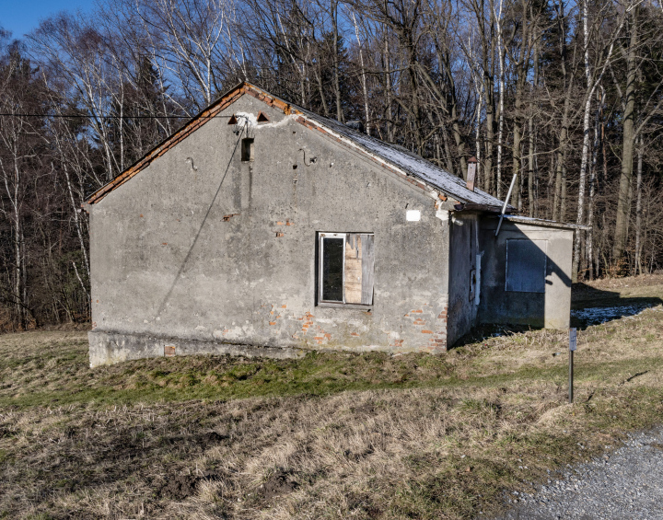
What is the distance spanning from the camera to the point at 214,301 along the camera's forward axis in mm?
11383

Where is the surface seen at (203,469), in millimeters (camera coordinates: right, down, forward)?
(-1327, 2185, 5258)

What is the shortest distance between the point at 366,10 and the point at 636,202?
1525 centimetres

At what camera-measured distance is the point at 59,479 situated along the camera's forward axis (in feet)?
17.5

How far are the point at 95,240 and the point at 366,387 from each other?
7817 millimetres

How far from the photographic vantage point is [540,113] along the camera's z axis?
2139 centimetres

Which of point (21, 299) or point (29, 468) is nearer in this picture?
point (29, 468)

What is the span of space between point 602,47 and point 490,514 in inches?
920

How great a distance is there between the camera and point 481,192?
1602 centimetres

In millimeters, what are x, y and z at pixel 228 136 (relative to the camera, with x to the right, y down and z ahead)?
(-2262, -2719, 11133)

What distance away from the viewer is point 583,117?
73.9ft

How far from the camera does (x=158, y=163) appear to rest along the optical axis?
1169 cm

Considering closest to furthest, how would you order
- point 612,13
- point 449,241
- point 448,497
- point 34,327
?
point 448,497 → point 449,241 → point 612,13 → point 34,327

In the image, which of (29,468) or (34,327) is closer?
(29,468)

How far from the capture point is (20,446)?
6.73 metres

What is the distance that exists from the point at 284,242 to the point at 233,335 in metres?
2.40

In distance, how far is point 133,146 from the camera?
24.4m

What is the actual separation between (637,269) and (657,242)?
174cm

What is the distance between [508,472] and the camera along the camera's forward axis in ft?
15.0

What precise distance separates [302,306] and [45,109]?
20.8 meters

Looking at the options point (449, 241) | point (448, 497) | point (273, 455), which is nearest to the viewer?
point (448, 497)

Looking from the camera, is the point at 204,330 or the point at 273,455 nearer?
the point at 273,455

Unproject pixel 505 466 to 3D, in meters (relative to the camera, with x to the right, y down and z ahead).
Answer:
(1.62, 1.92, 4.71)
